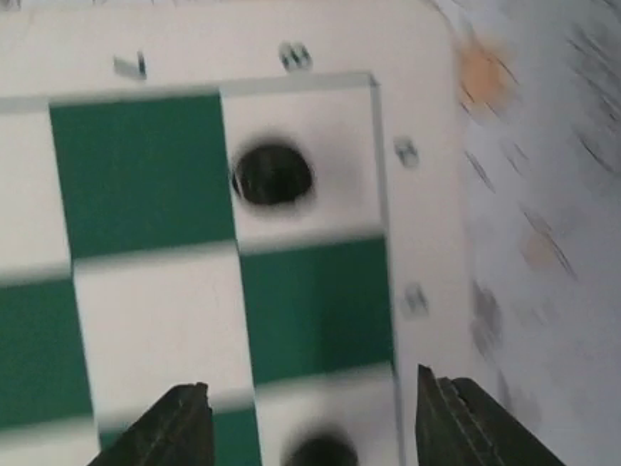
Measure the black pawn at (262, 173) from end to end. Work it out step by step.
Actual size ≈ 1.8 cm
Opposite edges: (232, 173), (312, 173)
Apparent size = 312 − 232 = 80 px
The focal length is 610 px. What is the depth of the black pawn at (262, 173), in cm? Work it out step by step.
Distance = focal length × actual size ÷ apparent size = 610 × 1.8 ÷ 80 = 13.7 cm
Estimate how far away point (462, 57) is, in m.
0.153
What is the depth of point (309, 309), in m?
0.150
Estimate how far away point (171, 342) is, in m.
0.143
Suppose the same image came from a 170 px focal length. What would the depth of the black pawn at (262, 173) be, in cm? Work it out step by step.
Distance = focal length × actual size ÷ apparent size = 170 × 1.8 ÷ 80 = 3.8 cm
